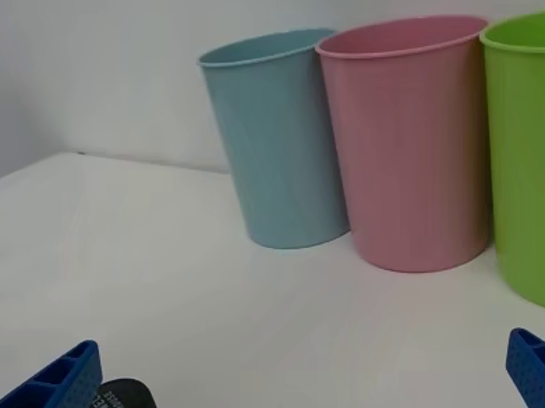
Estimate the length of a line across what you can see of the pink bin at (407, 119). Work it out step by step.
Real size ≈ 26.9 cm
Edges: (401, 20), (406, 271)
Size in the image = √((406 − 401)² + (271 − 20)²) = 251 px
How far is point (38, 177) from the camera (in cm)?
108.7
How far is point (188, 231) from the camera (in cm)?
74.2
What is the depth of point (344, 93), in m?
0.508
